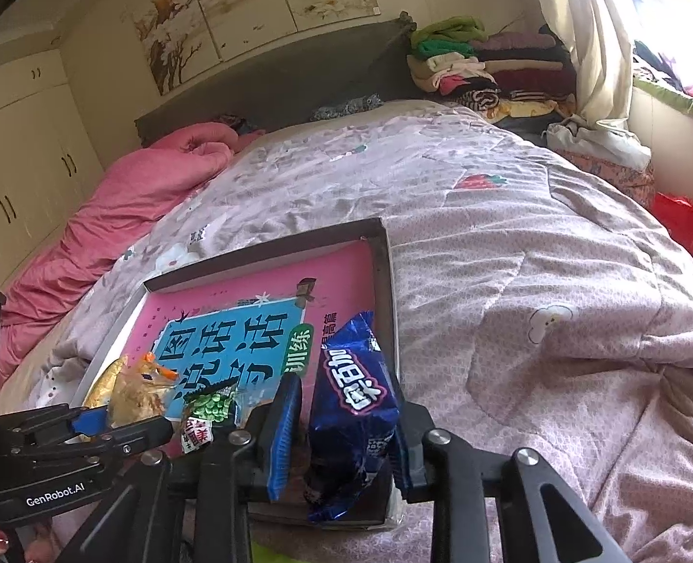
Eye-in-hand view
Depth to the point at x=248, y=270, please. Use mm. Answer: 295mm
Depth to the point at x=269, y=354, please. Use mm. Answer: 205mm
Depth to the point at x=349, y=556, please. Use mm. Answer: 87mm
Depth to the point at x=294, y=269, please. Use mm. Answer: 276mm
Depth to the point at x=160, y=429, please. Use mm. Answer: 130mm
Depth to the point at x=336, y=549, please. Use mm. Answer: 90mm
